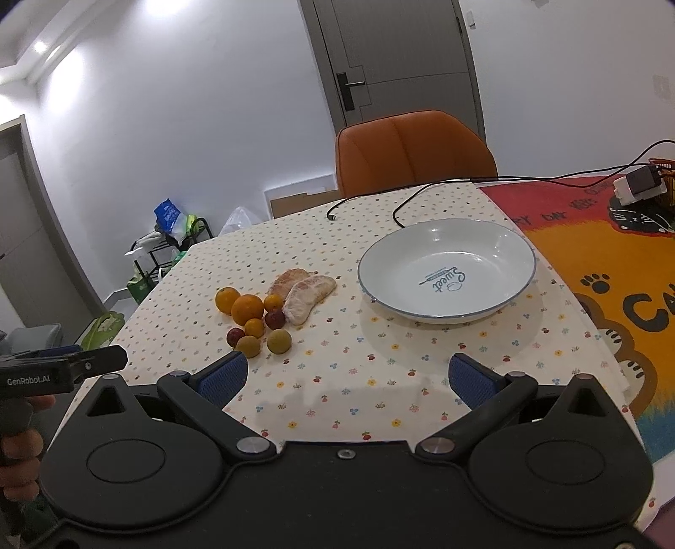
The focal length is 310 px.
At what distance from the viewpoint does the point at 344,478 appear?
0.05 meters

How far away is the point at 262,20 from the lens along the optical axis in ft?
4.31

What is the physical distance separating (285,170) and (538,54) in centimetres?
152.1

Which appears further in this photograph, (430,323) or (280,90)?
(280,90)

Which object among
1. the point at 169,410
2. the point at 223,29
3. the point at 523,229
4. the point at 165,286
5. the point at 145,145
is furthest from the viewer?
the point at 145,145

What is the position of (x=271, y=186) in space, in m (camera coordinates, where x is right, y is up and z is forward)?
(-0.474, 0.584, 1.880)

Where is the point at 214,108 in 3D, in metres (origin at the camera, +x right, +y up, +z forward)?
(-0.811, 1.042, 1.603)

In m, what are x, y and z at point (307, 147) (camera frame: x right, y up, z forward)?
(-0.235, 0.786, 1.755)

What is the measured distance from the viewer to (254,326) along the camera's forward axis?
14.31 inches

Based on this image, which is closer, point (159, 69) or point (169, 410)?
point (169, 410)

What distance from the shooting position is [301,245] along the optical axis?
0.56 m

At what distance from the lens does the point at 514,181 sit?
607 millimetres

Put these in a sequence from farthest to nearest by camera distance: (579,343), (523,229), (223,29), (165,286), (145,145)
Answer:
(145,145) > (223,29) > (165,286) > (523,229) > (579,343)

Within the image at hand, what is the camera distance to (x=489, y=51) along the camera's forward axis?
1169 millimetres

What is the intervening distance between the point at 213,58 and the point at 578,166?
1.96 m

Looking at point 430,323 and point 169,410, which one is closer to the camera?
point 169,410

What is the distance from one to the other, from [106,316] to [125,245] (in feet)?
2.27

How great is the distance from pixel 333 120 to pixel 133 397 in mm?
1851

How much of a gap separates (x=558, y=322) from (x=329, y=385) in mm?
239

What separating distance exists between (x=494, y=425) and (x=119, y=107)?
8.190ft

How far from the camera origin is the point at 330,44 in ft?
4.62

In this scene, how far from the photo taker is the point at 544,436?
5.2 centimetres

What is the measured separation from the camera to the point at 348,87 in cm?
154.8
